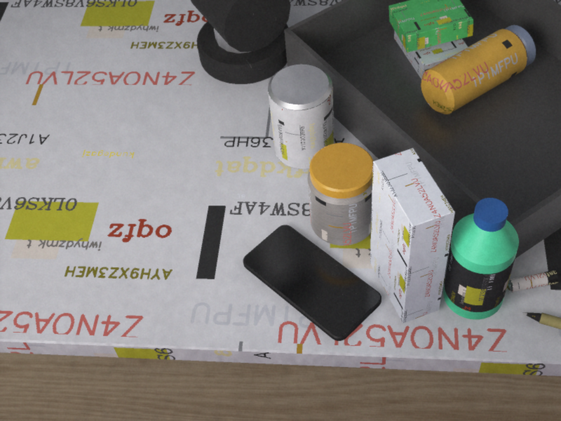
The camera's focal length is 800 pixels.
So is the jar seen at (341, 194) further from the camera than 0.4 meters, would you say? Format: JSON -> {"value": true}
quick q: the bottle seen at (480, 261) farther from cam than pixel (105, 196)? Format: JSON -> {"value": false}
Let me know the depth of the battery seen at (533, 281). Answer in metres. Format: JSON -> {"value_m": 0.848}
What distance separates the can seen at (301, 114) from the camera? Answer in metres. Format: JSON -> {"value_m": 0.903}
